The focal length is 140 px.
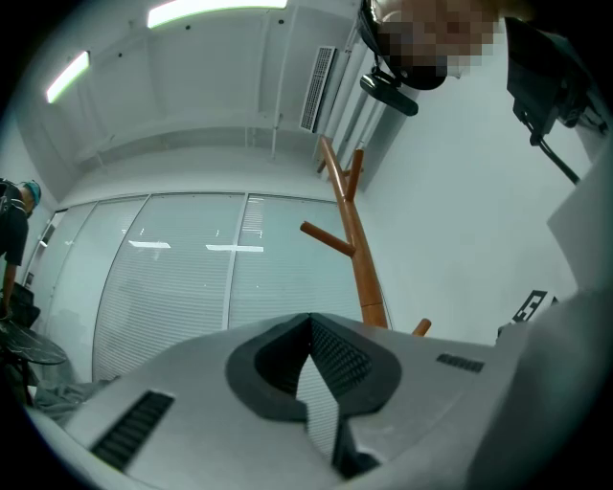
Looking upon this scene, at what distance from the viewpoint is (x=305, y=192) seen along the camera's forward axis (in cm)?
137.1

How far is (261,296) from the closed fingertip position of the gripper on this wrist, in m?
0.765

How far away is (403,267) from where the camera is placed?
1.063 metres

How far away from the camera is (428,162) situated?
833 millimetres

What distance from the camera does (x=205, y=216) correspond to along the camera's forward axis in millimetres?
953

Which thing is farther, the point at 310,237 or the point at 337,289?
the point at 310,237

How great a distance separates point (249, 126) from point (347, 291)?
1921mm

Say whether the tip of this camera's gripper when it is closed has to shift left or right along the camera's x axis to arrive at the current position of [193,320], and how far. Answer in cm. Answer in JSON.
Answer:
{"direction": "left", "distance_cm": 62.1}

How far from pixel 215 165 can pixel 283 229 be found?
1140mm

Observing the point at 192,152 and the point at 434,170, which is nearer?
the point at 434,170

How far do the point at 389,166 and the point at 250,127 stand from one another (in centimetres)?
165.3

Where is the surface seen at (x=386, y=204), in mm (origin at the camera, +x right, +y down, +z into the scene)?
(757, -401, 1279)

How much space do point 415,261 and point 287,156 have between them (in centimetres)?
181.3

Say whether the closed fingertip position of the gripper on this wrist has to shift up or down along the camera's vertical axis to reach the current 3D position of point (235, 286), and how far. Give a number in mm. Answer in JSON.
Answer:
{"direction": "down", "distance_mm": 186}

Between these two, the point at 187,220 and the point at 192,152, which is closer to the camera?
the point at 187,220

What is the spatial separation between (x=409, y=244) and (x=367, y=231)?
0.393 metres

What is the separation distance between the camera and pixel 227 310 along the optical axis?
2.237 feet

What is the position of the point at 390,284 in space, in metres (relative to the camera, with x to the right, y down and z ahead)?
(0.657, 0.316, 1.051)

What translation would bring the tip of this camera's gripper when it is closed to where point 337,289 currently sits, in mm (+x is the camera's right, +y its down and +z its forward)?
(185, 238, 813)

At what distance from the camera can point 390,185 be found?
1.232 m

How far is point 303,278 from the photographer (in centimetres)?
90.5

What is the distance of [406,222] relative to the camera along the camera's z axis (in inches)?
41.78

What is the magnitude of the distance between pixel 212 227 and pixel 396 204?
5.005 feet

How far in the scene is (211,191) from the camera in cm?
107.0

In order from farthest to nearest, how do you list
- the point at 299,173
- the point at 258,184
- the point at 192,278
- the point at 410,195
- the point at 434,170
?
the point at 299,173
the point at 258,184
the point at 410,195
the point at 434,170
the point at 192,278

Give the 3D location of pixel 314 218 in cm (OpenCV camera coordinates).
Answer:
(5.3, -23.0, 121.8)

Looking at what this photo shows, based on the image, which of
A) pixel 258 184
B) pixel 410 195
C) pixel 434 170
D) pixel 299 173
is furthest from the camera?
pixel 299 173
